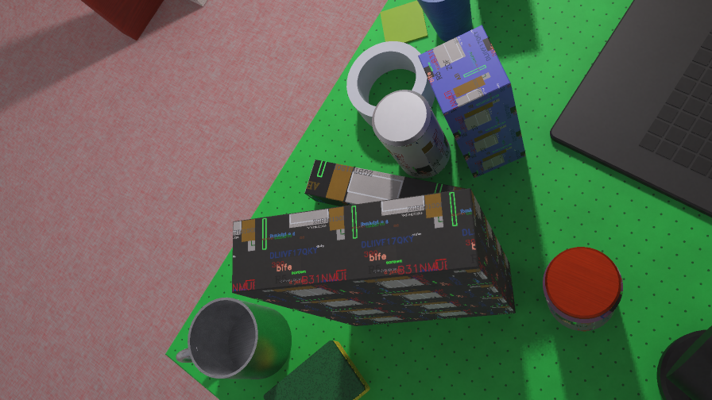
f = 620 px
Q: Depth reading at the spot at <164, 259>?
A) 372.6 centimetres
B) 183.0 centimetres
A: B) 183.0 centimetres
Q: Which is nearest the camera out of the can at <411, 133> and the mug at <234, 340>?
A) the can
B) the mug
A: A) the can
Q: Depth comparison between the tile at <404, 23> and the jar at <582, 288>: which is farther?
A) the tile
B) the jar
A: A) the tile
